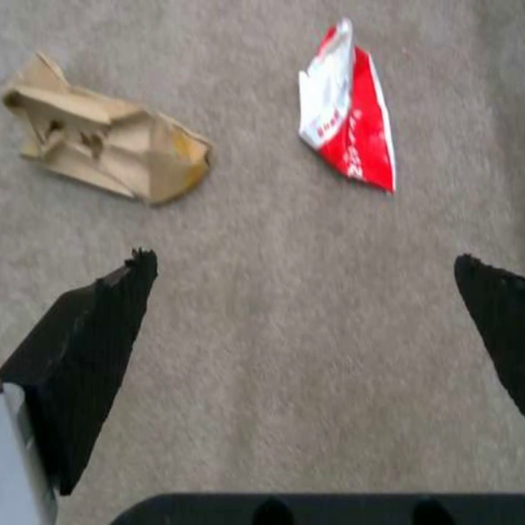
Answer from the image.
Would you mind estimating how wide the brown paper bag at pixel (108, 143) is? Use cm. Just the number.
7.9
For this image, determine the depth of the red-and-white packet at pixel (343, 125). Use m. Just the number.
0.350
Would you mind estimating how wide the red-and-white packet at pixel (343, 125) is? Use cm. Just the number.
9.5
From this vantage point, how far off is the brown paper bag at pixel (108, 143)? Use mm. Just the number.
314
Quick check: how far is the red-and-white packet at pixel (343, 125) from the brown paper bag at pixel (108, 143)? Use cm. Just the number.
22.0
